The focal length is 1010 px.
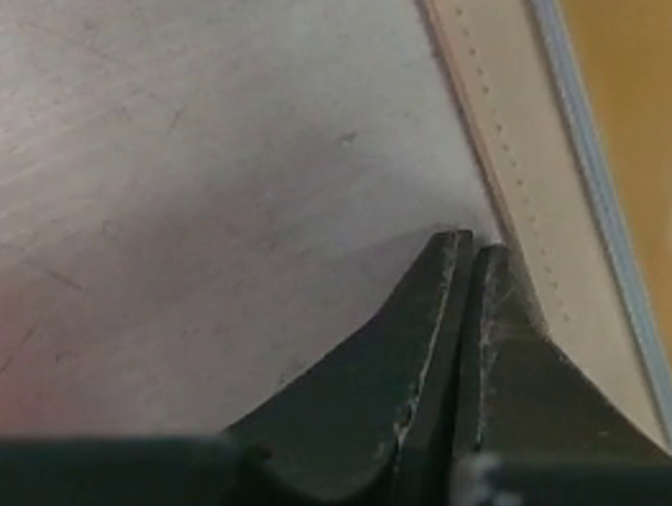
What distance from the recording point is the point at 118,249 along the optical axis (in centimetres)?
14.0

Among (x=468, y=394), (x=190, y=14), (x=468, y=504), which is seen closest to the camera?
(x=468, y=504)

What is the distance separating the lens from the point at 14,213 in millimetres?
136

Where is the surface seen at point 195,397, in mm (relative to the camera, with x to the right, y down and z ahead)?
(-19, 20, 148)

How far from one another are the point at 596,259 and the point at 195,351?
61 millimetres

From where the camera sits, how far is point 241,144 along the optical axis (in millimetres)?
141

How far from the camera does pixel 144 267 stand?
0.142 m

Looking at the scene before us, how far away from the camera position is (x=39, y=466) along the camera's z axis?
36mm

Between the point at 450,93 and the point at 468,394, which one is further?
the point at 450,93

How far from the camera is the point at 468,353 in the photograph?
0.100m

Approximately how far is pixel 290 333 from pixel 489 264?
3.4 cm

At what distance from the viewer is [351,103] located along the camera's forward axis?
14.3cm

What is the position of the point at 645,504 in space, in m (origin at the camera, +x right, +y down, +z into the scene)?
(0.010, 0.008, 0.032)

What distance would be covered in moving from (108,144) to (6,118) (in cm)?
1.2

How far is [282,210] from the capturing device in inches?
5.68

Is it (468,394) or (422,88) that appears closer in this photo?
(468,394)

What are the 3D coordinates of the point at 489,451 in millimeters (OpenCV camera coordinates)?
(12, 15, 76)

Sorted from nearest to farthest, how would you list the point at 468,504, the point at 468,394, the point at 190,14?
the point at 468,504 < the point at 468,394 < the point at 190,14

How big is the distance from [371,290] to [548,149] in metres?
0.033

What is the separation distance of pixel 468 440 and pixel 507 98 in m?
0.076

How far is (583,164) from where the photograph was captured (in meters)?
0.145

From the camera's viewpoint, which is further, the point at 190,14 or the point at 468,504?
the point at 190,14
